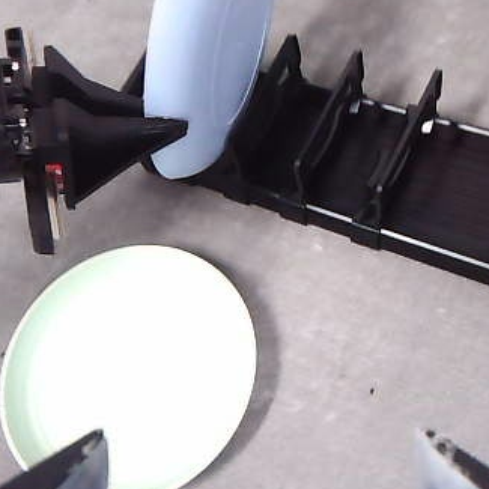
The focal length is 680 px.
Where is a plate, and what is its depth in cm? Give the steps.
Position in the image: (136, 348)
Edges: (23, 321), (238, 422)
Size in the image = √((238 - 23)² + (422 - 321)²) = 238 px
Real size ≈ 18.9 cm
Distance = focal length · real size / size in the image = 680 · 18.9 / 238 = 54.0 cm
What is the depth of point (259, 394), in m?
0.50
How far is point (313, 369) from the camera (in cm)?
49.3
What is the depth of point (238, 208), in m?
0.56
